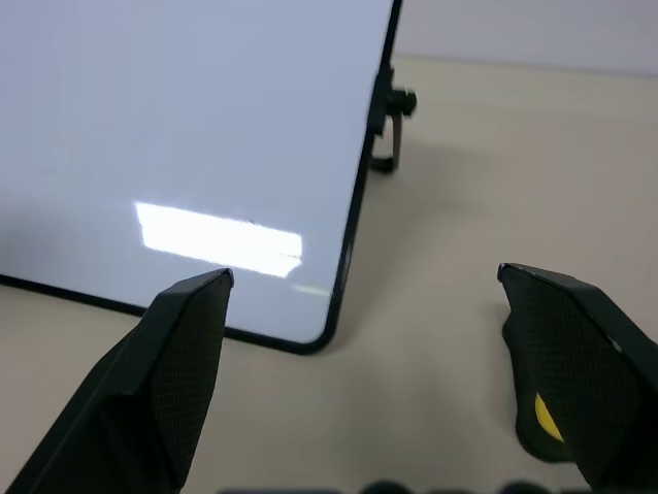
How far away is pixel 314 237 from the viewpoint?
18.6cm

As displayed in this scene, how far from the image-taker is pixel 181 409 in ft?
0.228

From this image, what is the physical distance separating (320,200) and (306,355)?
7.0 centimetres

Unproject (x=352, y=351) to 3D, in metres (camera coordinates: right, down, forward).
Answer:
(0.011, 0.048, 0.188)

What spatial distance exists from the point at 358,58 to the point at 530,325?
0.153m

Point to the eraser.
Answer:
[549, 417]

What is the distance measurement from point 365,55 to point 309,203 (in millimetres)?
77

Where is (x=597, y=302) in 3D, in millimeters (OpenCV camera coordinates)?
(49, 10, 74)

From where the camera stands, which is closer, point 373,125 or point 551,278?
point 551,278

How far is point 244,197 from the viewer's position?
0.627 feet

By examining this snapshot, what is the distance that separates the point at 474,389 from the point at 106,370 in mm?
160

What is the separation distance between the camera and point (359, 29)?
0.196 metres

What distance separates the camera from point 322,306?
181 millimetres

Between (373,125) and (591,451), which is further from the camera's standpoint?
(373,125)

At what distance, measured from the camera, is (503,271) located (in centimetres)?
10.5

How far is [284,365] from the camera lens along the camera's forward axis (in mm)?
179

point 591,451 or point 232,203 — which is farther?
point 232,203

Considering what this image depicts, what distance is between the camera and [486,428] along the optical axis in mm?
168
